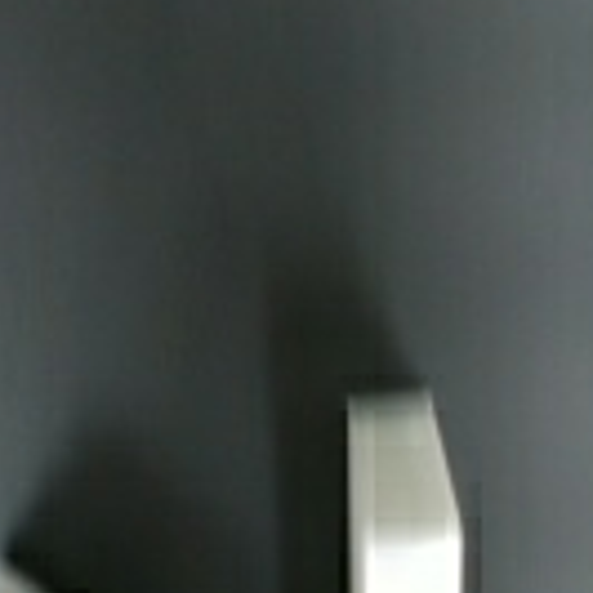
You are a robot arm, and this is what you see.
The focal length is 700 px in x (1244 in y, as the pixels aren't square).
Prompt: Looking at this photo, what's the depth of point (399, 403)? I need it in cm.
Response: 17.4

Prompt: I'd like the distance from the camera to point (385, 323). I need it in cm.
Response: 17.0

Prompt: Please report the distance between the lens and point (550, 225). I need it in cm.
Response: 16.6

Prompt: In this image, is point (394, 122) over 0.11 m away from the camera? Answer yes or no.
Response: Yes.

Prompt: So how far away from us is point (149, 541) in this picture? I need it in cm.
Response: 18.2

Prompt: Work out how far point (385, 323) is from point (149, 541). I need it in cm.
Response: 6.9

